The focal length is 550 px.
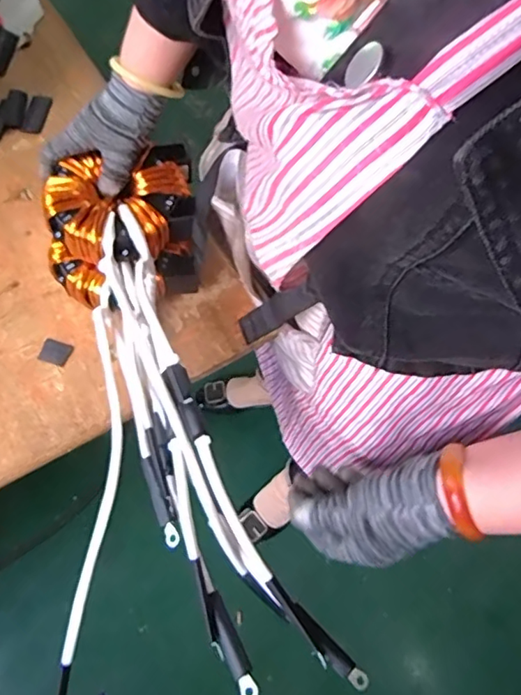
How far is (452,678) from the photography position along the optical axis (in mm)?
1161

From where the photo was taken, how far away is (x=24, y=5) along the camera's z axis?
29.14 inches

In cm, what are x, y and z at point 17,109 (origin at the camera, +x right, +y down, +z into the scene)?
(-30.7, -30.0, 65.9)

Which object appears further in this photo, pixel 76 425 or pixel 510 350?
pixel 76 425

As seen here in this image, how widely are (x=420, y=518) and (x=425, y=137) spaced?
0.279m

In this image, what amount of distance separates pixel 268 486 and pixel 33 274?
729mm

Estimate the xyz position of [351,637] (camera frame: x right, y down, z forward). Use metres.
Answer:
(0.187, 0.604, 1.236)

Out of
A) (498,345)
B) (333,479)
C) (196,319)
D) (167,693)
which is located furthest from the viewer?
(167,693)

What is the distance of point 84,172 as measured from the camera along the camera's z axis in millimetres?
511

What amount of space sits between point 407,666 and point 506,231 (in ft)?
4.062

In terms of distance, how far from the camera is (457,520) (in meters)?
0.375

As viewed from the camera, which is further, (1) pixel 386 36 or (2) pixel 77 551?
(2) pixel 77 551

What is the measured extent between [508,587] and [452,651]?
0.210m

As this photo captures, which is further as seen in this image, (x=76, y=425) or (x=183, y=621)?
(x=183, y=621)

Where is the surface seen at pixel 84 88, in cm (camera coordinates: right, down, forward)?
(-22.8, -33.6, 68.0)

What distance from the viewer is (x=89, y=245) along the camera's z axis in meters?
0.479

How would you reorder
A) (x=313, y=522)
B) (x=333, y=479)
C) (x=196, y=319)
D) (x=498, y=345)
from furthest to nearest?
(x=196, y=319), (x=333, y=479), (x=313, y=522), (x=498, y=345)

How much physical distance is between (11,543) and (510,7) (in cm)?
124.6

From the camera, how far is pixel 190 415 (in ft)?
1.464

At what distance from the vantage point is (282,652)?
1.208m

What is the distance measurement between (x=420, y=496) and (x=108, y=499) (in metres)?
0.261

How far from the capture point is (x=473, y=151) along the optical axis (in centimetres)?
16.7

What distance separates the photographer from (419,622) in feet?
4.123
